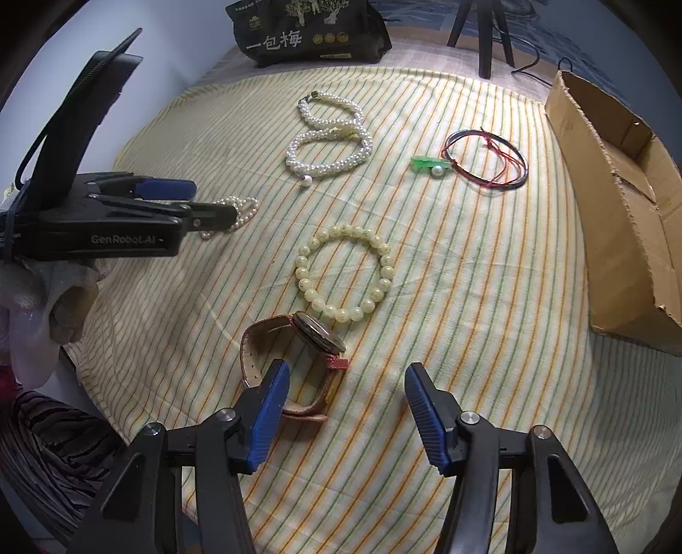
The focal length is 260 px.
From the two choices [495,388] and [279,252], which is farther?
[279,252]

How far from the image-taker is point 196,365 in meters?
0.153

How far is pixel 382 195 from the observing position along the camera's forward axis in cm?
16.2

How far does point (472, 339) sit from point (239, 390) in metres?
0.135

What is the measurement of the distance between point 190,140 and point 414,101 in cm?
26.0

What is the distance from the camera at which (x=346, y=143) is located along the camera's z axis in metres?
0.186

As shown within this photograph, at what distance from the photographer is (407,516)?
10.4cm

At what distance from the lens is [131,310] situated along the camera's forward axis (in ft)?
0.586

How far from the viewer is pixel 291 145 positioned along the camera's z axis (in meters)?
0.193

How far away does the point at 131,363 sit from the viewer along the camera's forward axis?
0.539 ft

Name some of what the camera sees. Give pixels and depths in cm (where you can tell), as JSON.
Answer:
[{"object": "round bracelet", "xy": [345, 273]}, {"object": "box", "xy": [618, 204]}, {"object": "watch", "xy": [298, 357], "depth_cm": 14.0}]

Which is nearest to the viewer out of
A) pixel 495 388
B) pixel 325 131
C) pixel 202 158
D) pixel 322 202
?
pixel 495 388

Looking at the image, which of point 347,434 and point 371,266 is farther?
point 371,266

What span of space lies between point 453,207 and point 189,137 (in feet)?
1.028

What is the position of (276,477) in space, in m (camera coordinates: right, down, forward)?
(-0.039, 0.106, 0.123)

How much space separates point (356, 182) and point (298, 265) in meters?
0.072

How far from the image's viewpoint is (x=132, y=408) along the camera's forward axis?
153 mm

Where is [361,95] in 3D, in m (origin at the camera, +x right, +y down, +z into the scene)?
(0.018, -0.203, 0.208)
